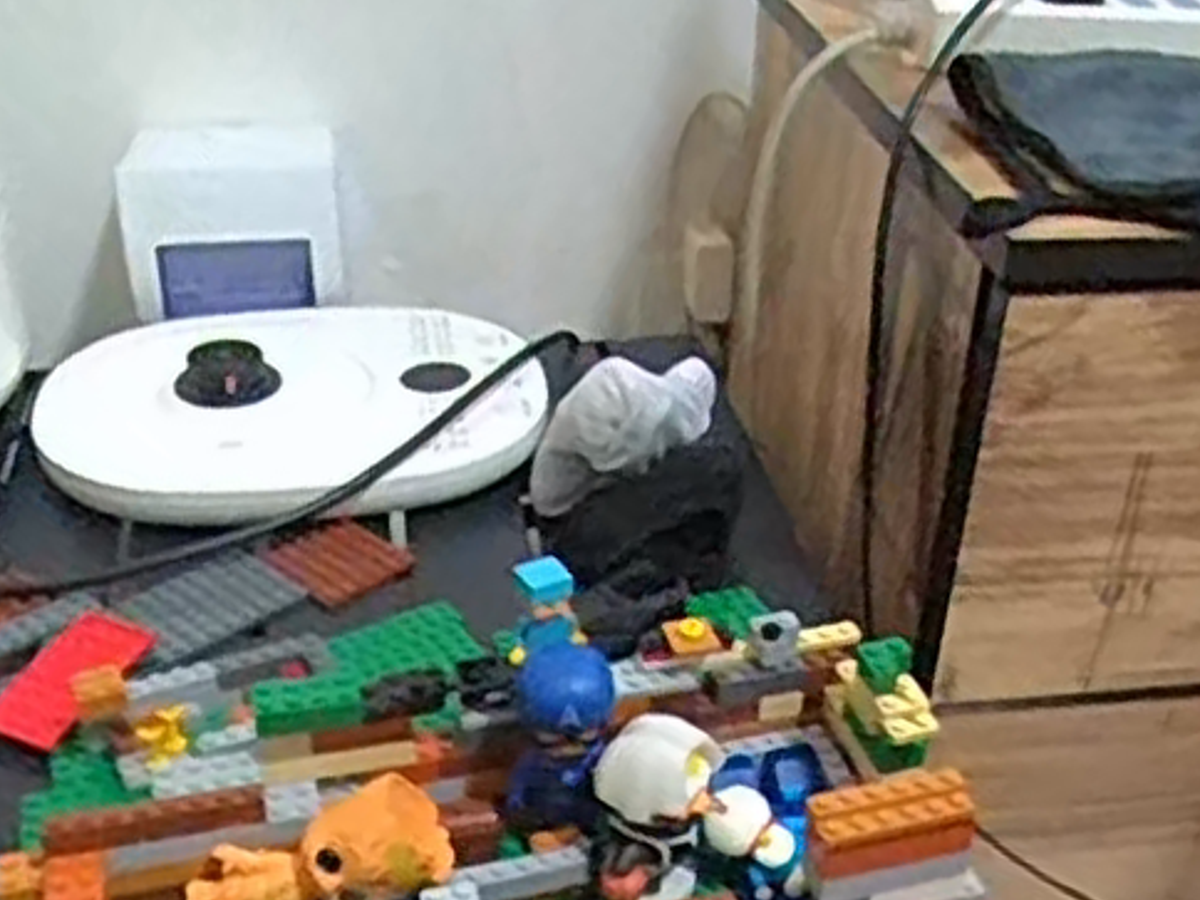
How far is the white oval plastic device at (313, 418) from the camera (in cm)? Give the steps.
Edges: (29, 434), (548, 391)
Real span ≈ 25.6 cm
Span in pixels = sqrt((548 - 29)^2 + (434 - 391)^2) = 521 px
Focal length ≈ 1510 px
Depth = focal length * real span / span in pixels = 1510 * 25.6 / 521 = 74.2 cm
